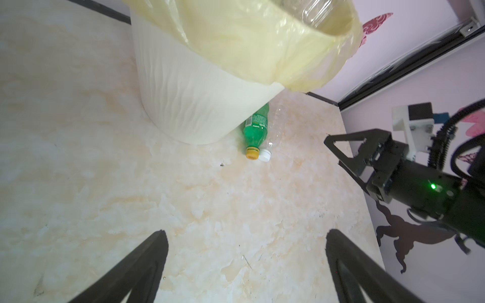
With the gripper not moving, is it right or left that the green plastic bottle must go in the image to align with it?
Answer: left
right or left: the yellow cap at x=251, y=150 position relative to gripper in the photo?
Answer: right
